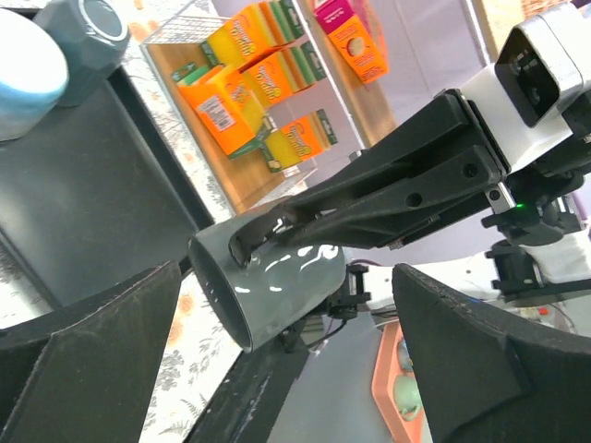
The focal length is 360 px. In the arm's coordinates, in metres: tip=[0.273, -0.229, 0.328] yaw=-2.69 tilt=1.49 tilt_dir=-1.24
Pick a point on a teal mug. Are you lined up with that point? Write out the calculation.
Teal mug: at (88, 37)
Going straight down, the gripper lands: left of the picture
Error right in the picture ≈ -0.064 m, ignoring height (the point only appears right of the landing spot because of the viewpoint)
Error up in the picture ≈ 0.263 m
Picture right, in the arm's axes = (cos(yaw), sin(yaw)) = (cos(-2.69), sin(-2.69)) = (-0.900, -0.436)
Picture up, in the arm's axes = (-sin(yaw), cos(yaw)) = (0.436, -0.900)
Move = error right × picture right + error up × picture up = -0.064 × (-0.900, -0.436) + 0.263 × (0.436, -0.900) = (0.172, -0.209) m
Target = tip + move = (0.273, -0.229) + (0.172, -0.209) = (0.445, -0.438) m
Length of the move = √(0.172² + (-0.209)²) = 0.271 m
Lined up (within 0.02 m)? 0.271 ≥ 0.02, so no
